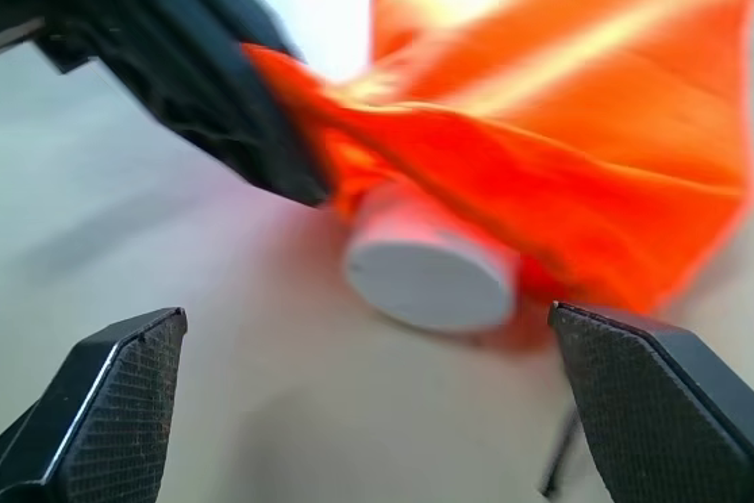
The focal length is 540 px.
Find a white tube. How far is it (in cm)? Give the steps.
Location: (433, 268)
Opposite edges: (356, 222), (507, 322)
Apparent size = sqrt((507 - 356)^2 + (322 - 222)^2) = 181 px
Actual size: about 4.0 cm
Distance = focal length * actual size / apparent size = 540 * 4.0 / 181 = 11.9 cm
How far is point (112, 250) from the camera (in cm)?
15.9
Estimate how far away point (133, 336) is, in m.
0.078
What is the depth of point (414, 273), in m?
0.117
